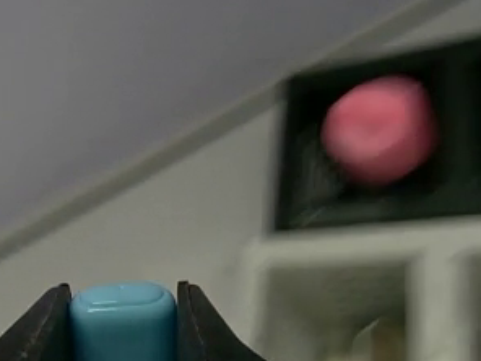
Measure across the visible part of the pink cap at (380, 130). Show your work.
Real size ≈ 5.1 cm
Opposite edges: (358, 85), (404, 177)
Apparent size = sqrt((404 - 358)^2 + (177 - 85)^2) = 103 px
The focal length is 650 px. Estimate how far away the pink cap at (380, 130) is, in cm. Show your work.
Depth = focal length * real size / apparent size = 650 * 5.1 / 103 = 32.2 cm
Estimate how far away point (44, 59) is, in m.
0.527
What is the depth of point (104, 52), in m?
0.533
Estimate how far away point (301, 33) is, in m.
0.554
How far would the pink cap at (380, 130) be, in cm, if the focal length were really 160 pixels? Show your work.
Depth = focal length * real size / apparent size = 160 * 5.1 / 103 = 7.9 cm
